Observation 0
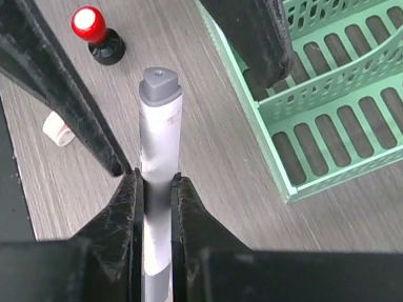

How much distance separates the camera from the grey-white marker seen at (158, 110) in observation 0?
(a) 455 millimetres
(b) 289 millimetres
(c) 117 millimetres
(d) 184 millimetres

c

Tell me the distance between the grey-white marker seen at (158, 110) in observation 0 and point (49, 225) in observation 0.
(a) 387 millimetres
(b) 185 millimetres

a

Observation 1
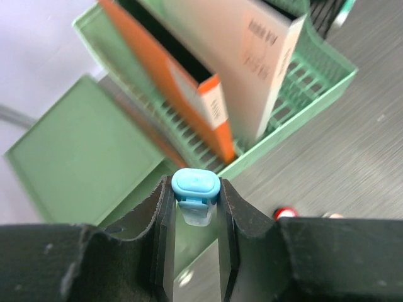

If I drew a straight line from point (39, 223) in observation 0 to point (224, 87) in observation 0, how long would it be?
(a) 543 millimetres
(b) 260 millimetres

b

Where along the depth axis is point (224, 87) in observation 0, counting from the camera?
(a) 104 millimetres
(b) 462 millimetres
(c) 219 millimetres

b

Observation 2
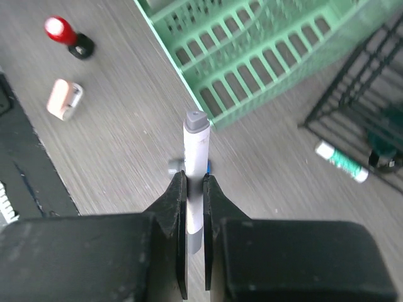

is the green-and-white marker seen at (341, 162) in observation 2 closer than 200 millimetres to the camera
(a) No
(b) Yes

a

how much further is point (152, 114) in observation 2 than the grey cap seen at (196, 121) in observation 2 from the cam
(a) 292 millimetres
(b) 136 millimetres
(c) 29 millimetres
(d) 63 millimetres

a

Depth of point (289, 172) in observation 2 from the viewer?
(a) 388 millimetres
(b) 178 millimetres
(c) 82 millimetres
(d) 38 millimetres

a

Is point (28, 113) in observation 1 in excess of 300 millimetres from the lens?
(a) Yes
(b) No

a

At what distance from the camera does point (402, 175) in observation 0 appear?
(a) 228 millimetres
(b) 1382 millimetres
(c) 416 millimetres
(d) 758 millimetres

c

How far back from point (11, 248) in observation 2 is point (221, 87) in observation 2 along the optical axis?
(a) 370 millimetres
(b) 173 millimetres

a

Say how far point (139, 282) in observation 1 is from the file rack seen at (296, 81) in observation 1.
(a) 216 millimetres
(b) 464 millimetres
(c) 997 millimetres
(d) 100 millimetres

b

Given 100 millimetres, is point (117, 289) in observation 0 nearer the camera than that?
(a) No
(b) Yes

b

